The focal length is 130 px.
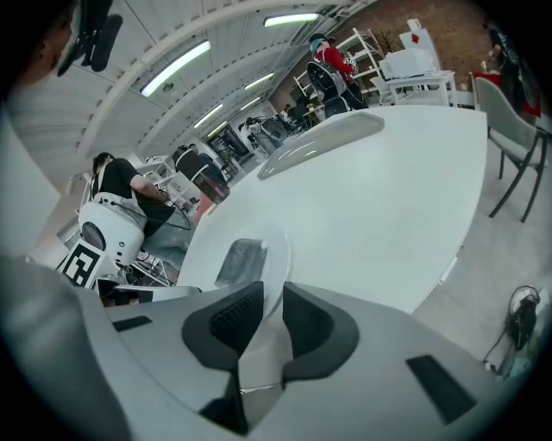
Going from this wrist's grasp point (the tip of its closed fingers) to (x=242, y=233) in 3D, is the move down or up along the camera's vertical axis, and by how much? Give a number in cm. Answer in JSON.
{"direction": "up", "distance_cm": 2.4}

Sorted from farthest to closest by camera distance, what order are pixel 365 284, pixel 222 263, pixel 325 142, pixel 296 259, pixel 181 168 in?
pixel 181 168 → pixel 325 142 → pixel 222 263 → pixel 296 259 → pixel 365 284

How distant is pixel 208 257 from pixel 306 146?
1.267 ft

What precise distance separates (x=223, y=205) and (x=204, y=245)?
0.177 metres

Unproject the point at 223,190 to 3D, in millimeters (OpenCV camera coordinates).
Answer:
(-201, -107, 485)

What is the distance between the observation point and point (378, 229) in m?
0.101

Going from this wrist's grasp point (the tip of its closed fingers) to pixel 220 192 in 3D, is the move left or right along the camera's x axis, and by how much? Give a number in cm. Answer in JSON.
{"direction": "left", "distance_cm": 20.5}

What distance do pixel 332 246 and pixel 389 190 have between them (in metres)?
0.092

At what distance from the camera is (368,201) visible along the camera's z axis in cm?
12.5

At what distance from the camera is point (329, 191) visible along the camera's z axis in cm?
17.3

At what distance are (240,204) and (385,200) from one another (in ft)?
1.032

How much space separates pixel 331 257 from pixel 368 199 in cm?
7.9

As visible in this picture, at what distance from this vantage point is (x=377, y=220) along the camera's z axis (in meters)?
0.107

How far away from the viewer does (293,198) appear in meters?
0.214

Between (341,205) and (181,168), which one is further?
(181,168)

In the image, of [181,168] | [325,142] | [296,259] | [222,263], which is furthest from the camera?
[181,168]

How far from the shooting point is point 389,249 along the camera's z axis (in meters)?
0.084

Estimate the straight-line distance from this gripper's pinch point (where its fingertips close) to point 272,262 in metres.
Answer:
0.039

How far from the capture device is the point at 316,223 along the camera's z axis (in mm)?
150

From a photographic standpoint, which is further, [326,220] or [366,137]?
[366,137]

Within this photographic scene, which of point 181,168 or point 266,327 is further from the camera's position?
point 181,168

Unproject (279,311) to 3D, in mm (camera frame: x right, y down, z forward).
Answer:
(3, 82, 100)

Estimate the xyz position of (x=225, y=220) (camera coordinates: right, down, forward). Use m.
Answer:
(-0.132, 0.006, 0.334)

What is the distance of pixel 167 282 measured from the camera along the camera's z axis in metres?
1.421

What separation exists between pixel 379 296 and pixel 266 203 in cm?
22.6

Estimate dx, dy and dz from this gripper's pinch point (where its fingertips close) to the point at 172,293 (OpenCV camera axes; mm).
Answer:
(-113, 35, 9)

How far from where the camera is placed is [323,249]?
12.3cm
